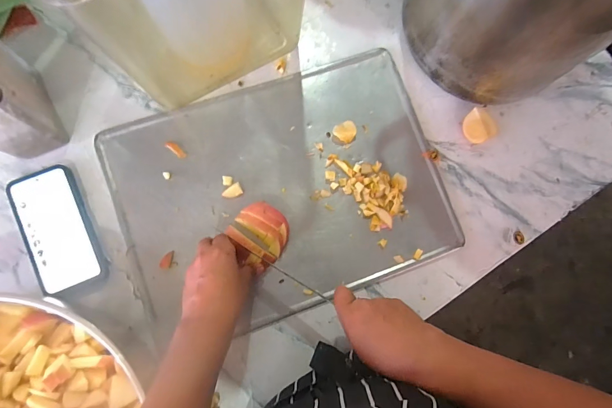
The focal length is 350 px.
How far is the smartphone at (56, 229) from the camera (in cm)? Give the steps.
Edge pixels: (35, 171), (79, 289)
Actual size parallel to the image plane ≈ 16.7 cm
Size in the image = √((79 − 35)² + (289 − 171)²) = 126 px
Depth = focal length × actual size ÷ size in the image = 350 × 16.7 ÷ 126 = 46.4 cm
